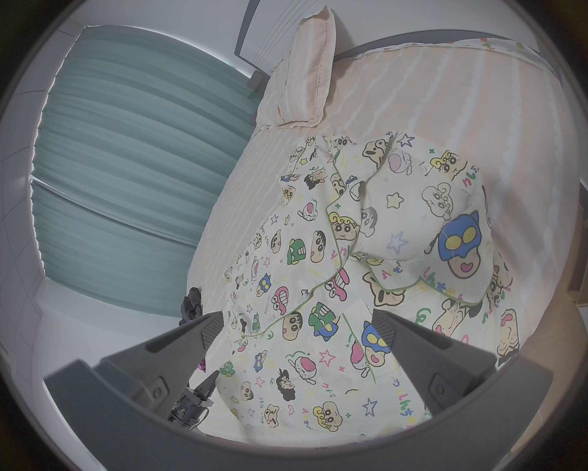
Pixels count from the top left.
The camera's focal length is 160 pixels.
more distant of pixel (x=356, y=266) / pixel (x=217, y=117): pixel (x=217, y=117)
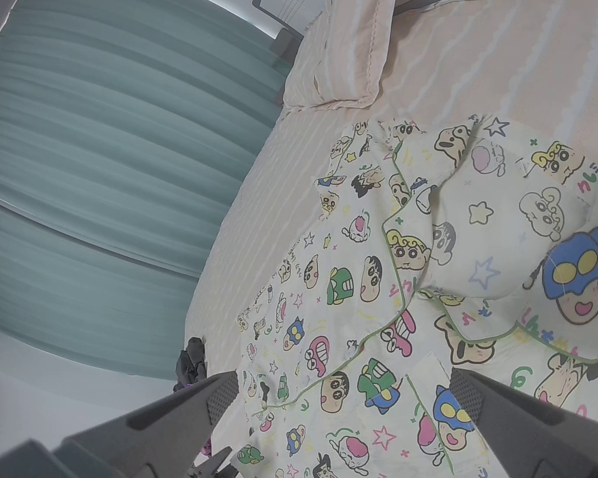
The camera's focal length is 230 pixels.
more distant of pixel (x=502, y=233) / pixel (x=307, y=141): pixel (x=307, y=141)
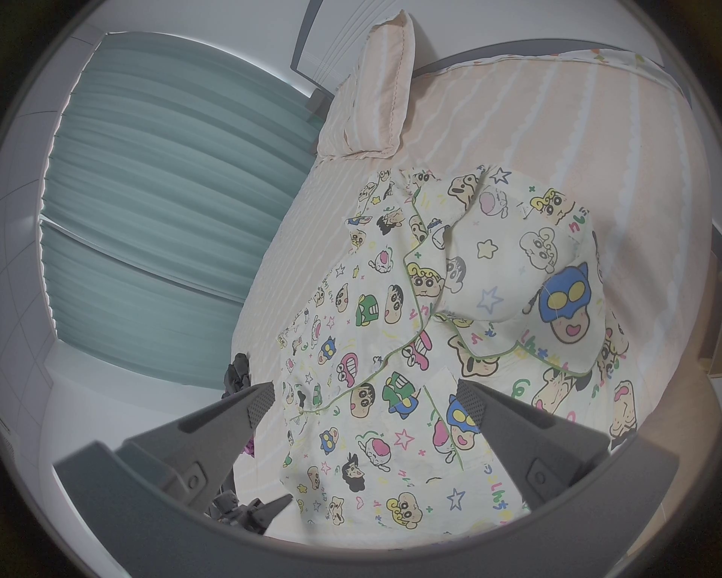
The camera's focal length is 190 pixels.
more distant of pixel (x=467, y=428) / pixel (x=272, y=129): pixel (x=272, y=129)
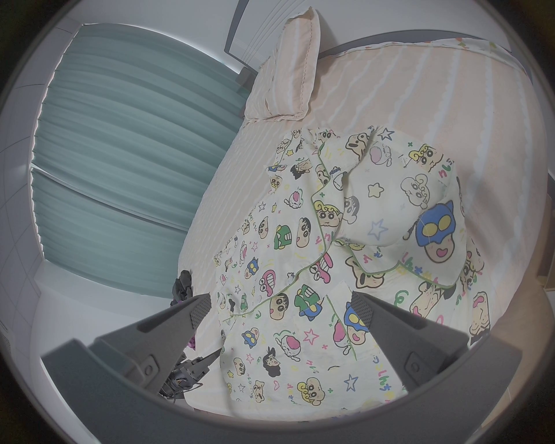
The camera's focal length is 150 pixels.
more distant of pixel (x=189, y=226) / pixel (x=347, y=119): pixel (x=189, y=226)
